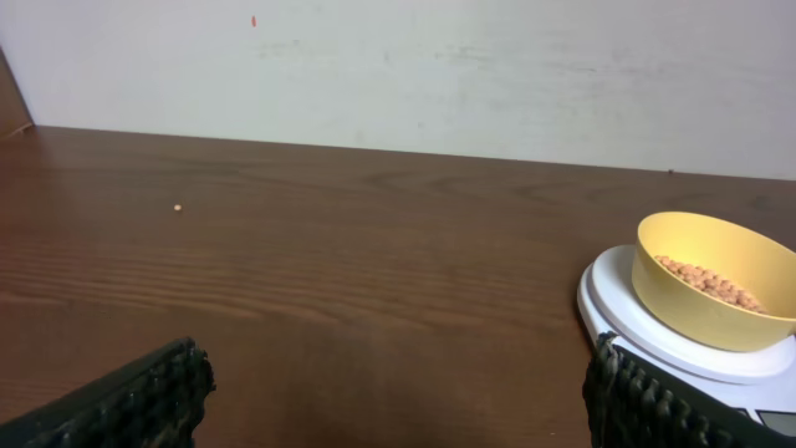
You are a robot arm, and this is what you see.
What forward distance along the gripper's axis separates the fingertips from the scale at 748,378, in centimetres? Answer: 12.2 cm.
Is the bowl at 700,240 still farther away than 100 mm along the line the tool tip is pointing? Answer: Yes.
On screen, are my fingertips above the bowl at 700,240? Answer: No.
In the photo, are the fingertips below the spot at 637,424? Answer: No.
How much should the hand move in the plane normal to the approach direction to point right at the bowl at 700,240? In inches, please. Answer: Right 9.7 in, down 3.4 in.
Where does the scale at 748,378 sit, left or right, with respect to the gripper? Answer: Right.
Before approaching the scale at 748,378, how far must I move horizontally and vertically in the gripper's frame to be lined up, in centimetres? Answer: Right 23.0 cm, down 13.6 cm.
